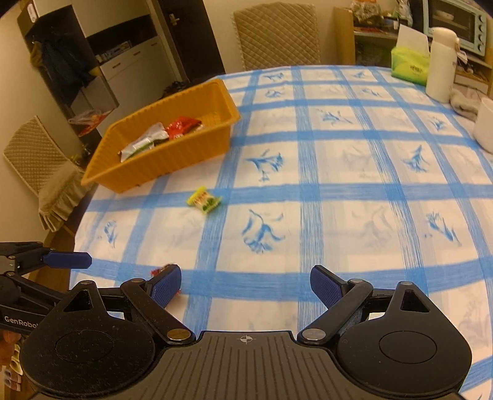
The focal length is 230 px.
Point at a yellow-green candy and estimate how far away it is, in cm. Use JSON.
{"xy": [204, 199], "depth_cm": 28.8}
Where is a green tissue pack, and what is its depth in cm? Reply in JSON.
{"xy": [409, 65], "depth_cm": 38.1}
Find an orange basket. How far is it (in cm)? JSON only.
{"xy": [172, 163], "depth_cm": 34.1}
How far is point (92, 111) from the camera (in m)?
1.783
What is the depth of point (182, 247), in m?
0.264
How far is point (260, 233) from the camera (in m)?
0.252
